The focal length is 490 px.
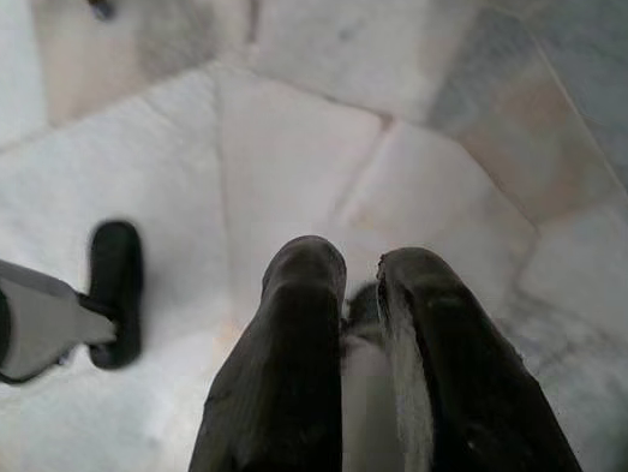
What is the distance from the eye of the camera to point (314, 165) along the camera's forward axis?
64.7 cm

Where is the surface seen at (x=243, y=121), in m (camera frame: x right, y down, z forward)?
(-0.095, -0.153, 0.647)

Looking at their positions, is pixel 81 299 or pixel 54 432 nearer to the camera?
pixel 81 299

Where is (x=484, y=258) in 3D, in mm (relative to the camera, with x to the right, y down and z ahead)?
(226, 30, 635)

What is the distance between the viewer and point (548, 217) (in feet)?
2.063

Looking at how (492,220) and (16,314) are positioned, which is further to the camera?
(492,220)

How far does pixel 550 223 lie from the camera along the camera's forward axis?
0.629 metres

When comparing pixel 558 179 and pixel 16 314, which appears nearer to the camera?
pixel 16 314

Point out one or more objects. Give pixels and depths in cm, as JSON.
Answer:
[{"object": "pale tiles", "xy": [448, 157], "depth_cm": 64.0}]

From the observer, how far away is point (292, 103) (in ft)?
2.079

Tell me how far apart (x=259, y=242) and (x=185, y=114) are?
0.654 ft

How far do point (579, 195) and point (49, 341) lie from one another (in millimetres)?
631

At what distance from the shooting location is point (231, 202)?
0.651 metres

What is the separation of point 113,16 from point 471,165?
1.688 feet

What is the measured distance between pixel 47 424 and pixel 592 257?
77.1 centimetres

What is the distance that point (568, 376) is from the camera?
627 millimetres

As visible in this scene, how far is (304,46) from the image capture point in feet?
2.064

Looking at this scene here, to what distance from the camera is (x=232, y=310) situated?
650mm
